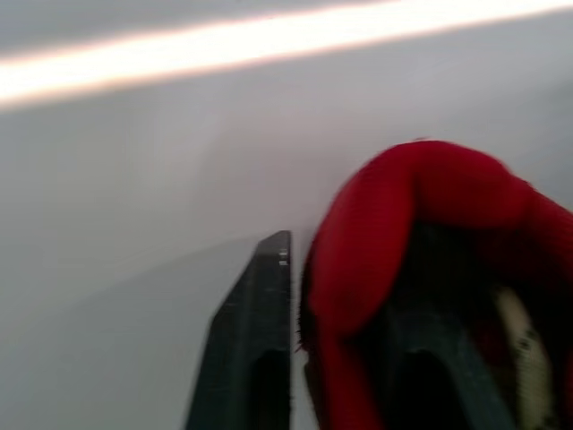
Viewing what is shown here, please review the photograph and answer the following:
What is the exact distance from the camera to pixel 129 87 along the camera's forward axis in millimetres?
110

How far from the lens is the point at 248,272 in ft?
0.24

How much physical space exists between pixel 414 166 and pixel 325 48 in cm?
7.8

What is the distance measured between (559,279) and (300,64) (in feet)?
0.32

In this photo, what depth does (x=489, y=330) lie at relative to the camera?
7.4 cm

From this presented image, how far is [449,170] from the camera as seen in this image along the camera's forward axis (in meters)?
0.07

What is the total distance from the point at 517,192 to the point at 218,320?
0.06 meters

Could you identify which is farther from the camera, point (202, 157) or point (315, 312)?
point (202, 157)

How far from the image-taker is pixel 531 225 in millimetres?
69

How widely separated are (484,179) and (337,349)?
0.137ft

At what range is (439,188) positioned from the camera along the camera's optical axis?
66 mm

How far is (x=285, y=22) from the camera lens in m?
0.12

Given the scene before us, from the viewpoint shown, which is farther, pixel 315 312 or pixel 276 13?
pixel 276 13

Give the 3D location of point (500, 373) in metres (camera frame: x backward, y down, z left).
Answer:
(-0.068, 0.031, -0.042)

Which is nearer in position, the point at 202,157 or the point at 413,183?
the point at 413,183

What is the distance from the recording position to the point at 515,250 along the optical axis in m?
0.07

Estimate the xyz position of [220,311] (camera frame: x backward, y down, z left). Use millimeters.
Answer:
(-66, 18, 13)

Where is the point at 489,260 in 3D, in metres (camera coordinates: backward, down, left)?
(-0.076, 0.010, -0.044)

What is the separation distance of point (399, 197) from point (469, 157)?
0.02m

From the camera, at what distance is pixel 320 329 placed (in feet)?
0.22
